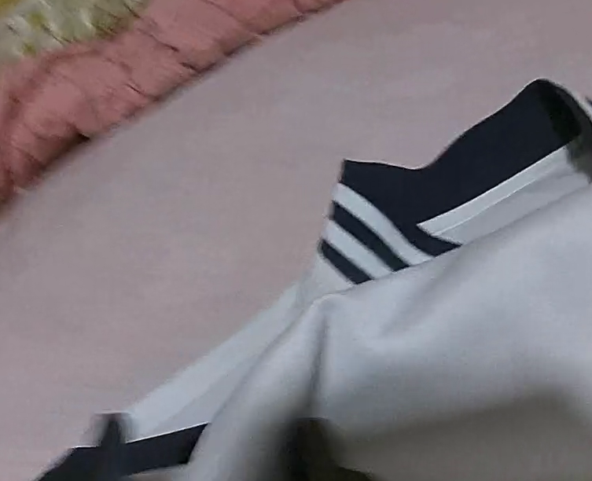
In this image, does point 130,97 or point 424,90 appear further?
point 130,97

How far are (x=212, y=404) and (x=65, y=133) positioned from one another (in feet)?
2.263

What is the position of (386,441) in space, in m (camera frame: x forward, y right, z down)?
(0.132, 0.029, 0.058)

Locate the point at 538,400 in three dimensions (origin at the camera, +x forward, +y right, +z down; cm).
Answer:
(12.4, 7.4, 4.3)

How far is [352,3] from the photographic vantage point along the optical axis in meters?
0.749

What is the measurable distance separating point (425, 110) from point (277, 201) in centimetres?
12.7

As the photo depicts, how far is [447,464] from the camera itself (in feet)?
0.404

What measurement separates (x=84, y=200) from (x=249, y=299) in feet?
1.211

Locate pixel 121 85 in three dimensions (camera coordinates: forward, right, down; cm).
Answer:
(74.0, -27.8, -26.6)

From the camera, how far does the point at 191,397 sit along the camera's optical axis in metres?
0.195

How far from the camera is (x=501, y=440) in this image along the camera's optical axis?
0.122 metres

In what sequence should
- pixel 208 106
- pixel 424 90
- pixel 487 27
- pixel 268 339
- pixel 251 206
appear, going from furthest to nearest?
1. pixel 208 106
2. pixel 487 27
3. pixel 424 90
4. pixel 251 206
5. pixel 268 339

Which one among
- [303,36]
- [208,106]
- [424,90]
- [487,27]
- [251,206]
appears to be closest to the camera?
[251,206]

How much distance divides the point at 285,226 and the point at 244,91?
13.29 inches

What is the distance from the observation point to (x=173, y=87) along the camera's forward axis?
0.748m

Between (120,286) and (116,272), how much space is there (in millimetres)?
25

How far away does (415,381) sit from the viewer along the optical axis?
0.446 ft

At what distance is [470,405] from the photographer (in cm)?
13.2

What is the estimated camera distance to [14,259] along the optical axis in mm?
477

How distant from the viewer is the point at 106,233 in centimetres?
40.5

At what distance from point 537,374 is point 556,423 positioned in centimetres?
1.6

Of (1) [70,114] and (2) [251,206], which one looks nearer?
(2) [251,206]

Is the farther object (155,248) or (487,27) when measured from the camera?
(487,27)
